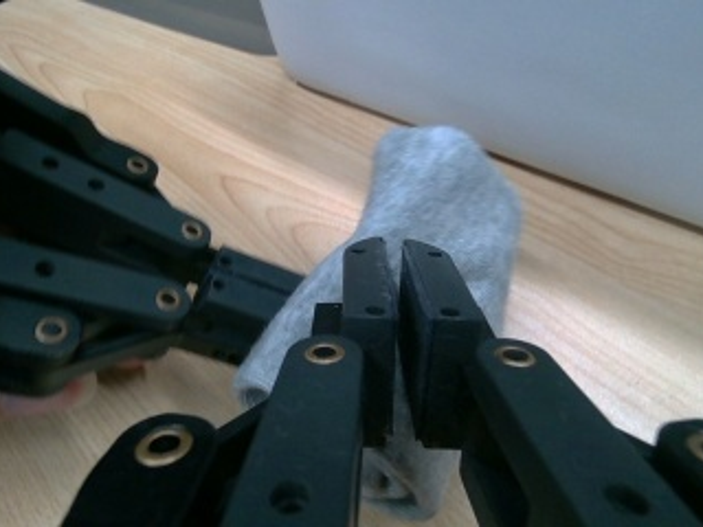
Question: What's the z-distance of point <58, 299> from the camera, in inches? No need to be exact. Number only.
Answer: 4

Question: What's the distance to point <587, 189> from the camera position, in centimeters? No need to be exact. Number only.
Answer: 17

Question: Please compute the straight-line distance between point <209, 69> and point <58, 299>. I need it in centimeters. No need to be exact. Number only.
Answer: 20

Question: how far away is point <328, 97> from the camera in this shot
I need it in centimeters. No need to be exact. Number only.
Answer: 23

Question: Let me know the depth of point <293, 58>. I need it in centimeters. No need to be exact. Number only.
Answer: 22

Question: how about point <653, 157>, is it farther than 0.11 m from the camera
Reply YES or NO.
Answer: YES

